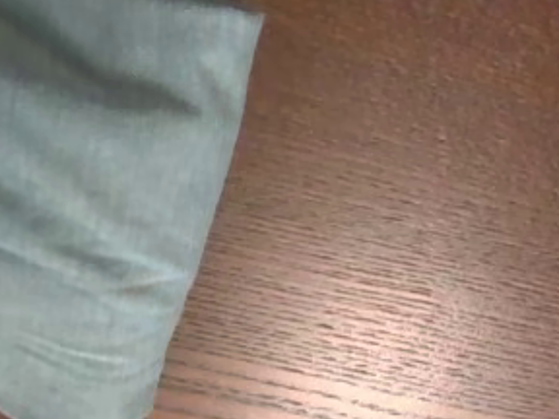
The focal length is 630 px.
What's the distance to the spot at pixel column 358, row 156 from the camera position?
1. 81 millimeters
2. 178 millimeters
2
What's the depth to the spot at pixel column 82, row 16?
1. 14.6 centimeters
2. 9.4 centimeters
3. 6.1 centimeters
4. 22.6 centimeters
1
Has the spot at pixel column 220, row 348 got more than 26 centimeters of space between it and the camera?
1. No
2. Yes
1
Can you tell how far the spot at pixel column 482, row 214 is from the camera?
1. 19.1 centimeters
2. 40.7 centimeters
1
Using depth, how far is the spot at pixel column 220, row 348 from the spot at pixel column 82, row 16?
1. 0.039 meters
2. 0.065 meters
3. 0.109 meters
3
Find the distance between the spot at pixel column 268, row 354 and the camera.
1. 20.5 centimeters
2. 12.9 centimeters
1
